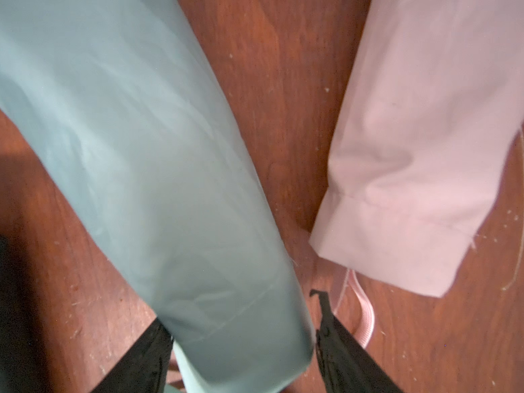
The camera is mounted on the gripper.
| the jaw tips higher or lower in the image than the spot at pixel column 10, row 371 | higher |
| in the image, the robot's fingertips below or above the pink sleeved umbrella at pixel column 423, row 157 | below |
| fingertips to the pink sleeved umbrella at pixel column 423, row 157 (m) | 0.091 |
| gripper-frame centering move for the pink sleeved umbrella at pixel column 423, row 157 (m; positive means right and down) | 0.062, -0.064 |
